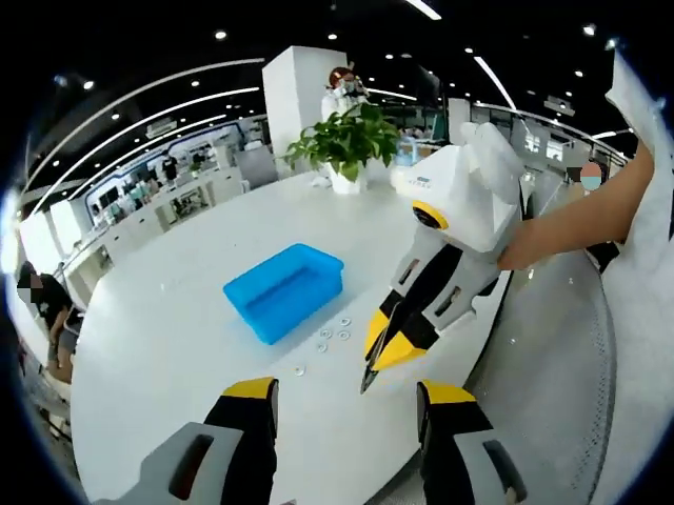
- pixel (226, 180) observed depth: 204.0 centimetres
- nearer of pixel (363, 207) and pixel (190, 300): pixel (190, 300)
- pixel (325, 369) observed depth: 25.9 centimetres
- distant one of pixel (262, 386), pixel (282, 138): pixel (282, 138)
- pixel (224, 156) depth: 228.6 centimetres
